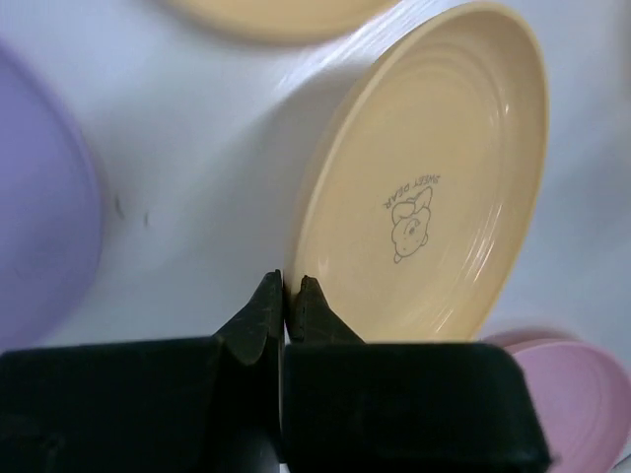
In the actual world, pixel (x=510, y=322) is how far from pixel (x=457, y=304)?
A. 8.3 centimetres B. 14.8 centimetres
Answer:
A.
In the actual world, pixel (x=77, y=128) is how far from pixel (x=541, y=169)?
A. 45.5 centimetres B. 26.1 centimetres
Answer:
B.
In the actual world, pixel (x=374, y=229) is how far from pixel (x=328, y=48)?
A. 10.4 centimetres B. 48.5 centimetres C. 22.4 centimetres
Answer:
A.
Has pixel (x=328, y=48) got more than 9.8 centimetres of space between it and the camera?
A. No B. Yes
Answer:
B.
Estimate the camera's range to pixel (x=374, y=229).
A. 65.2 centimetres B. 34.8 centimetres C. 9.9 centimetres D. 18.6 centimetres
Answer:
D.
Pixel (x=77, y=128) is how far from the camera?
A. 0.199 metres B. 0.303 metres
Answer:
A.
